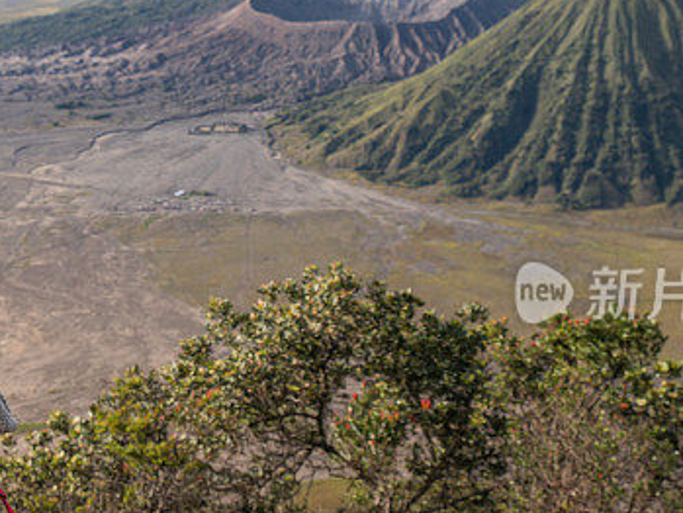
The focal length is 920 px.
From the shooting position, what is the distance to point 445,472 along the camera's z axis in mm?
9692

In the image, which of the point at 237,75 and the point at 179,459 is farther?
the point at 237,75

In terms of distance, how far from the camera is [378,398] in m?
9.24

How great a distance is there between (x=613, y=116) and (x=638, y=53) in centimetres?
662

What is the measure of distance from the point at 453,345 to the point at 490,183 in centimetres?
4401

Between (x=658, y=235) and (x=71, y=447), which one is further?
(x=658, y=235)

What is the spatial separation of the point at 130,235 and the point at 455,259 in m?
14.9

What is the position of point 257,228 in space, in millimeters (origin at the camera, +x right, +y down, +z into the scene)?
(-4066, -1353, 44018)

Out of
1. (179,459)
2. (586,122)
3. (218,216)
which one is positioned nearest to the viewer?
(179,459)

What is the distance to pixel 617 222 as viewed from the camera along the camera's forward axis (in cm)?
4817

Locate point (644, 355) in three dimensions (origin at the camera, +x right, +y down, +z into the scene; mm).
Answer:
(3007, 1019, 10057)

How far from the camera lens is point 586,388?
968 centimetres

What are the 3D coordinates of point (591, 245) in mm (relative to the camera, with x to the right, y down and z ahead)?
(10955, -427, 44241)

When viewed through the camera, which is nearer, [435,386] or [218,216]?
[435,386]

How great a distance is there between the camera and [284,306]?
10026 mm

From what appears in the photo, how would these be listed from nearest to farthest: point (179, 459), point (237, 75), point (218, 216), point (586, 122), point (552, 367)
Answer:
point (179, 459) < point (552, 367) < point (218, 216) < point (586, 122) < point (237, 75)

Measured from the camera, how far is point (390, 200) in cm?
5020

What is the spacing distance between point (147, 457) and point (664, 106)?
5431 centimetres

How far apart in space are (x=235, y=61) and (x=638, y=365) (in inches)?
2857

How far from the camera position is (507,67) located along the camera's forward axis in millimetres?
63156

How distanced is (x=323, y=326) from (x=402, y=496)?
6.31ft

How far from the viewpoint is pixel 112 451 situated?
866 centimetres

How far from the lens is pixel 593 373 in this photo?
9.71 metres
